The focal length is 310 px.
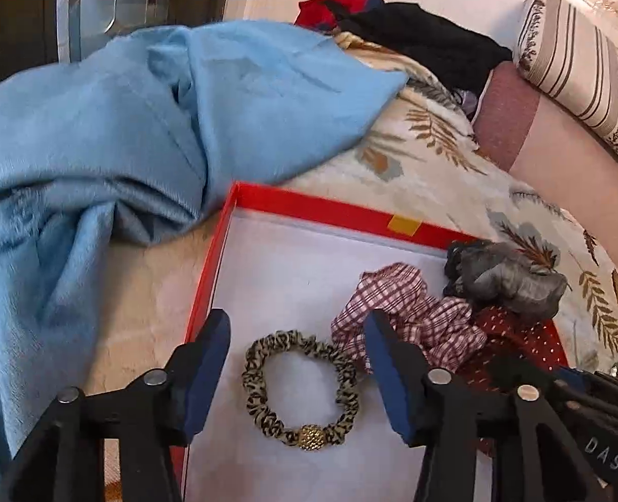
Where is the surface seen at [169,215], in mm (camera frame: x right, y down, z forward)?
(-79, -20, 163)

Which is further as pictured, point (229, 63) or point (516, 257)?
point (229, 63)

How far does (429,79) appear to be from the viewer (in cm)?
50.8

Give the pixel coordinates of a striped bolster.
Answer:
(616, 99)

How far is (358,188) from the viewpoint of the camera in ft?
0.907

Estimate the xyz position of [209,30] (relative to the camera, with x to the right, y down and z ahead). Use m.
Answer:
(-0.180, -0.403, 0.445)

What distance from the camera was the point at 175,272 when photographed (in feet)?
0.567

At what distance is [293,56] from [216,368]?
49.0 centimetres

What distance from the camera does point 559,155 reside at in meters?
0.450

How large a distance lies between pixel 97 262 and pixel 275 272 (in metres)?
0.104

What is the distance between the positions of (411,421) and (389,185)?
0.841 ft

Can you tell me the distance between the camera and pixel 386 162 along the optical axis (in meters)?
0.329

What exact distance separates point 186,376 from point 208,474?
0.233ft

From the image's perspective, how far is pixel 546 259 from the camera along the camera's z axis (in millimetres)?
318

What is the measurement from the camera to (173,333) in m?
0.150

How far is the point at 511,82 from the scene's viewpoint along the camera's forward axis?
1.548 ft

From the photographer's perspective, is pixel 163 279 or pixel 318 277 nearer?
pixel 163 279

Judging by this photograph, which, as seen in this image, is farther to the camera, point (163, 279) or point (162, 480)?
point (163, 279)

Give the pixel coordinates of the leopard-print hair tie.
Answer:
[299, 387]

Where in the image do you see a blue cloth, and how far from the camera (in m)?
(98,139), 0.145 m
